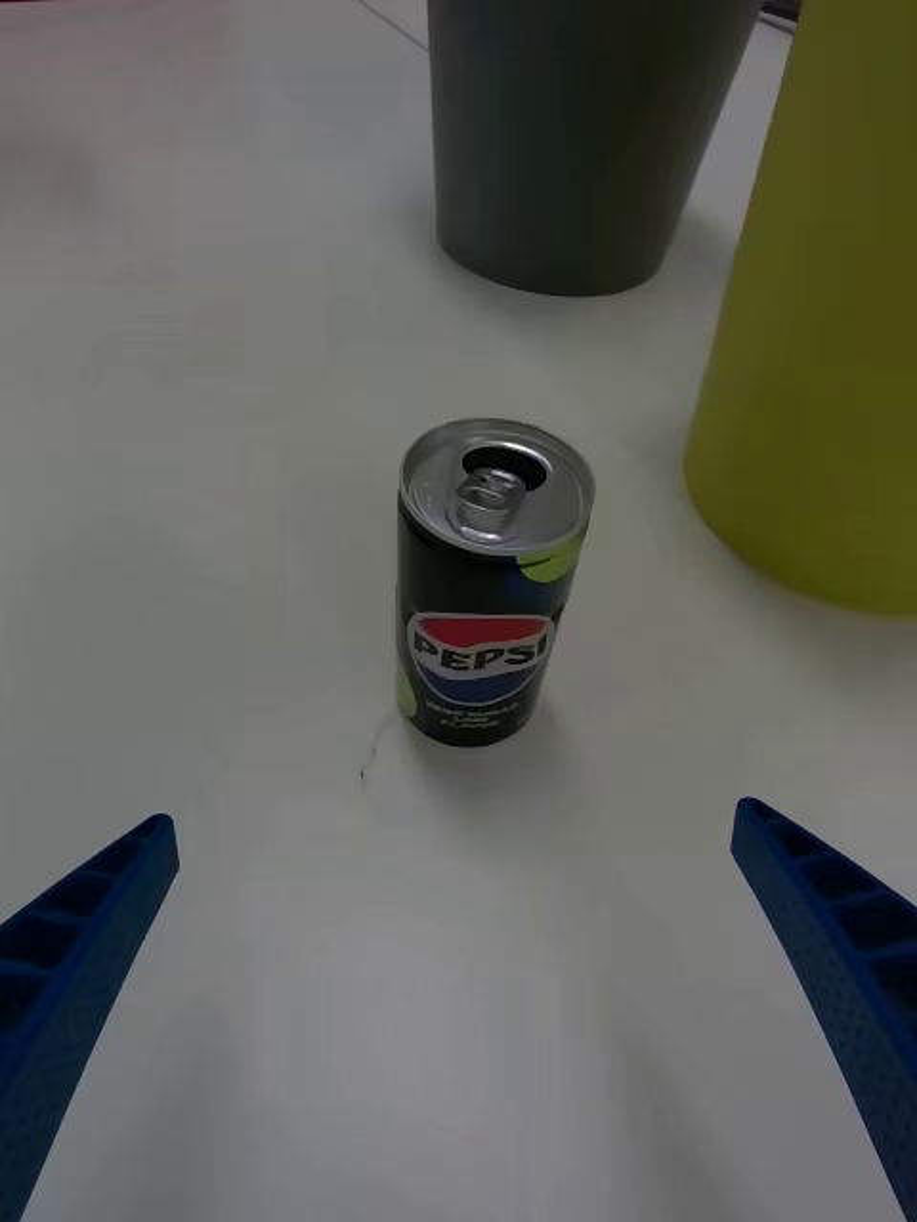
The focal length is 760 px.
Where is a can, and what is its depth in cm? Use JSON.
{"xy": [488, 541], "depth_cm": 18.5}
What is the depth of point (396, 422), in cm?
37.0
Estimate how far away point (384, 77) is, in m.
0.68
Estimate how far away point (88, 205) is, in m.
0.49
